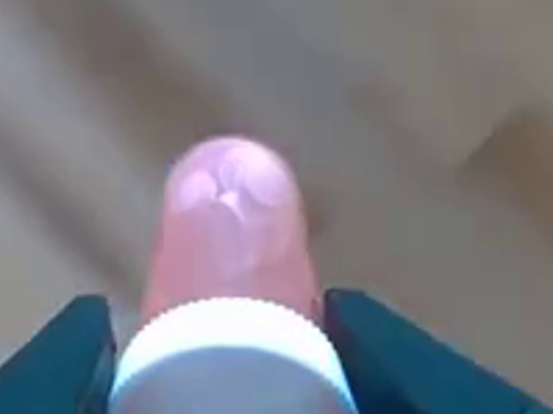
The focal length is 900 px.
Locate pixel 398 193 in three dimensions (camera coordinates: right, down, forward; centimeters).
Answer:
(4.5, -0.6, 35.0)

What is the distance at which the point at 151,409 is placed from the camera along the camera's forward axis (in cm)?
8.5

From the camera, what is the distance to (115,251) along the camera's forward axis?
353 millimetres

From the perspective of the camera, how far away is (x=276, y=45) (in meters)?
0.354

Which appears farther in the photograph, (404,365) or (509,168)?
(509,168)

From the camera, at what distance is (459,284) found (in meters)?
0.348

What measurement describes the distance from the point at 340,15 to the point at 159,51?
2.82 inches

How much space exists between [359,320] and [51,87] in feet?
0.929

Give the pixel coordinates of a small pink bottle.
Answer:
(226, 243)

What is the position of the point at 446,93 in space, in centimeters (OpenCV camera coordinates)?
(6.2, -4.3, 35.1)

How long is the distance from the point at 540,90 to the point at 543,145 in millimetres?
21

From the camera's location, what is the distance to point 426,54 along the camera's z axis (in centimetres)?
35.2

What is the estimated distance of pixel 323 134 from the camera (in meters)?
0.352

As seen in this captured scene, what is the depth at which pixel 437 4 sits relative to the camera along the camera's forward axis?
1.155 ft

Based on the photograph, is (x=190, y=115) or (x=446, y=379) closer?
(x=446, y=379)

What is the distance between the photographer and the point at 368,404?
0.286 ft

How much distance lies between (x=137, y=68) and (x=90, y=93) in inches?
0.85
